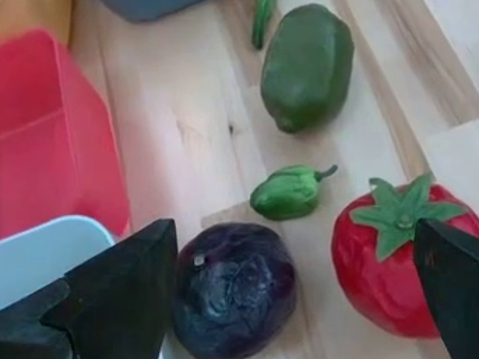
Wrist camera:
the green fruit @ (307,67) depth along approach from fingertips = 15 centimetres
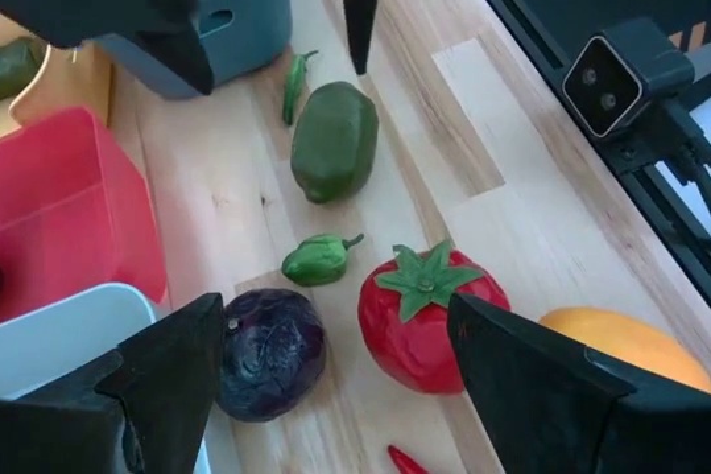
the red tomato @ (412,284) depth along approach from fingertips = 7 centimetres
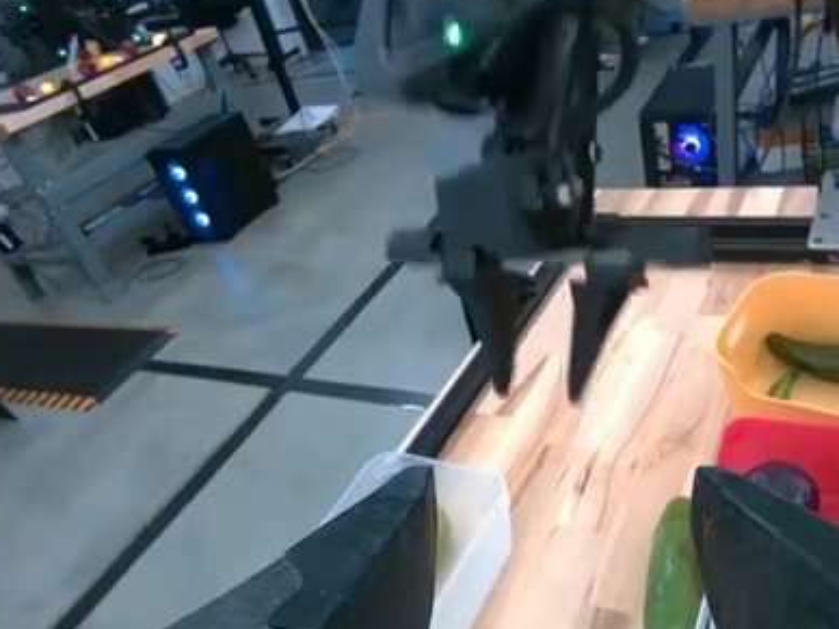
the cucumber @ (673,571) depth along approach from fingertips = 29 centimetres
